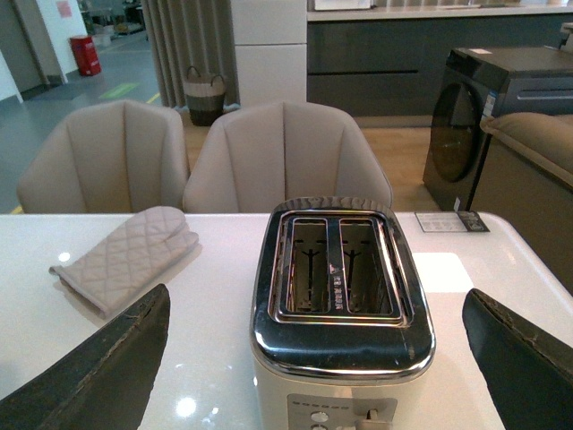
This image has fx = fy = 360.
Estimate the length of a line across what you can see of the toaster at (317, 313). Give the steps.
True span ≈ 15.1 cm
Endpoints: (251, 313), (429, 313)
Apparent span = 429 - 251 = 178 px
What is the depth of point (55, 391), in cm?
6.2
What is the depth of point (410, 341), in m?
0.273
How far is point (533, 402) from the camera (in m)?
0.076
